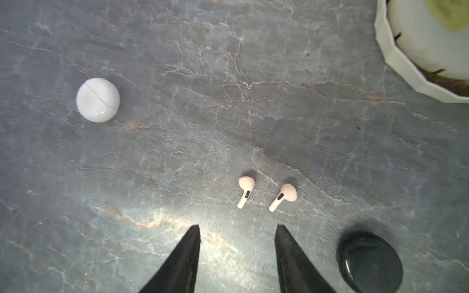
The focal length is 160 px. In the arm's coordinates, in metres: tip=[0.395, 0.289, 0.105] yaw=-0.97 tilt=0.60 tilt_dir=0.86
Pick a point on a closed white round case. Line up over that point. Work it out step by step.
Closed white round case: pixel (98, 99)
Where the gripper would land: (248, 199)
Error right in the picture ≈ -0.171 m
Error up in the picture ≈ 0.105 m
Picture right, in the arm's axes = (cos(yaw), sin(yaw)) = (cos(-0.97), sin(-0.97)) = (0.565, -0.825)
Picture up, in the arm's axes = (-sin(yaw), cos(yaw)) = (0.825, 0.565)
Move = error right × picture right + error up × picture up = -0.171 × (0.565, -0.825) + 0.105 × (0.825, 0.565) = (-0.010, 0.200) m
Goal = tip + move = (0.395, 0.289) + (-0.010, 0.200) = (0.385, 0.489) m
Distance to move = √((-0.010)² + 0.200²) = 0.200 m
Lined up already (within 0.02 m)? 0.200 ≥ 0.02, so no
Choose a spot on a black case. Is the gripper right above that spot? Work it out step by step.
Black case: pixel (369, 261)
Where the gripper would land: (248, 199)
Error right in the picture ≈ 0.104 m
Error up in the picture ≈ -0.041 m
Picture right, in the arm's axes = (cos(yaw), sin(yaw)) = (cos(-0.97), sin(-0.97)) = (0.565, -0.825)
Picture up, in the arm's axes = (-sin(yaw), cos(yaw)) = (0.825, 0.565)
Move = error right × picture right + error up × picture up = 0.104 × (0.565, -0.825) + (-0.041) × (0.825, 0.565) = (0.025, -0.109) m
Goal = tip + move = (0.395, 0.289) + (0.025, -0.109) = (0.420, 0.180) m
Distance to move = √(0.025² + (-0.109)²) = 0.112 m
Lined up (within 0.02 m)? 0.112 ≥ 0.02, so no
